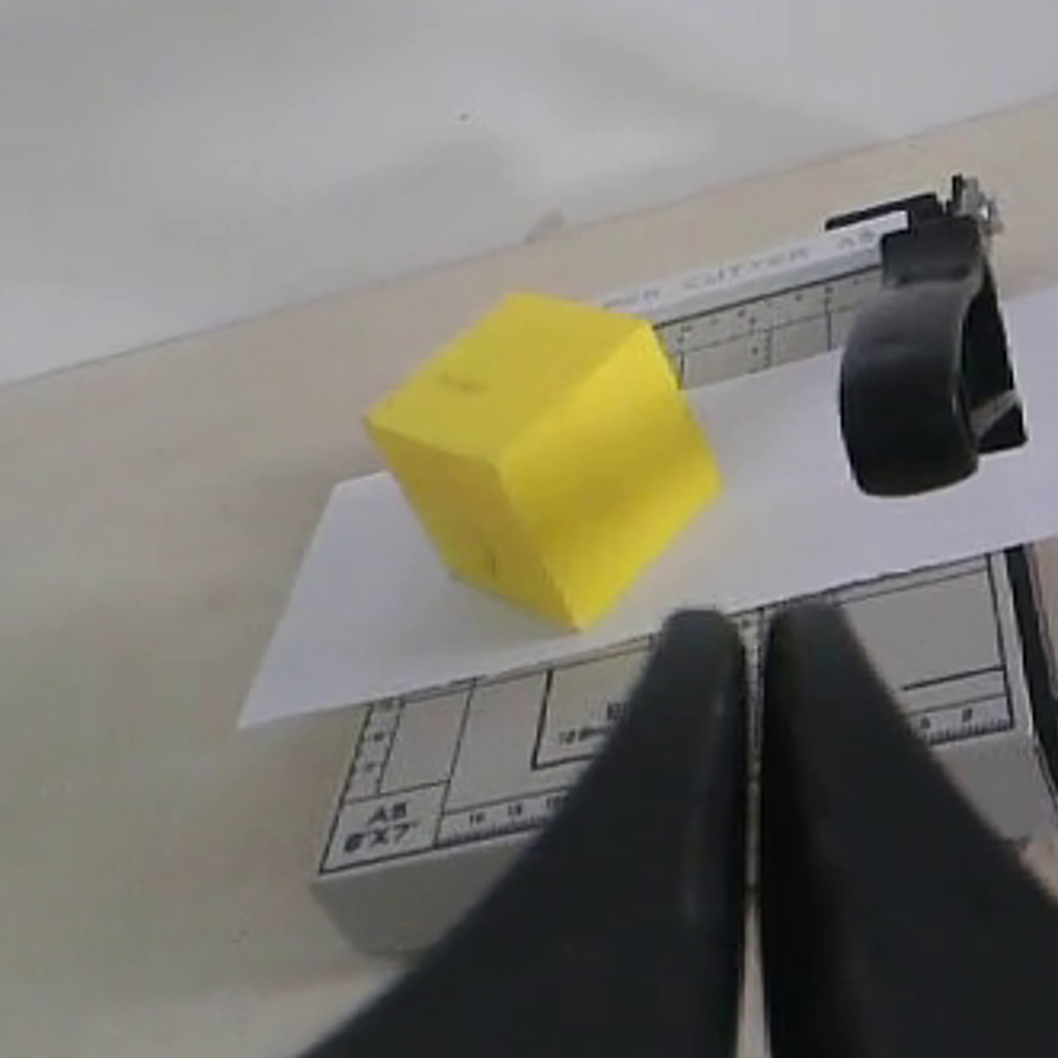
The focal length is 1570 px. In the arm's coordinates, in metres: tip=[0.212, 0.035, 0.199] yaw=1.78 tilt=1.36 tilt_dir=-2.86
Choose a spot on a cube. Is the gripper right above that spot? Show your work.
Cube: pixel (548, 452)
Spot straight below the gripper: below the picture
Gap right in the picture ≈ -0.100 m
Gap up in the picture ≈ 0.229 m
Picture right, in the arm's axes = (cos(yaw), sin(yaw)) = (cos(1.78), sin(1.78)) = (-0.208, 0.978)
Picture up, in the arm's axes = (-sin(yaw), cos(yaw)) = (-0.978, -0.208)
Move = gap right × picture right + gap up × picture up = -0.100 × (-0.208, 0.978) + 0.229 × (-0.978, -0.208) = (-0.203, -0.145) m
Target = tip + move = (0.212, 0.035) + (-0.203, -0.145) = (0.009, -0.110) m
Distance to move = √((-0.203)² + (-0.145)²) = 0.249 m
Lined up (within 0.02 m)? 0.249 ≥ 0.02, so no
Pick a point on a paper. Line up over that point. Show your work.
Paper: pixel (375, 621)
Spot straight below the gripper: below the picture
Gap right in the picture ≈ -0.176 m
Gap up in the picture ≈ 0.244 m
Picture right, in the arm's axes = (cos(yaw), sin(yaw)) = (cos(1.78), sin(1.78)) = (-0.208, 0.978)
Picture up, in the arm's axes = (-sin(yaw), cos(yaw)) = (-0.978, -0.208)
Move = gap right × picture right + gap up × picture up = -0.176 × (-0.208, 0.978) + 0.244 × (-0.978, -0.208) = (-0.202, -0.223) m
Target = tip + move = (0.212, 0.035) + (-0.202, -0.223) = (0.010, -0.188) m
Distance to move = √((-0.202)² + (-0.223)²) = 0.301 m
Lined up already (within 0.02 m)? 0.301 ≥ 0.02, so no
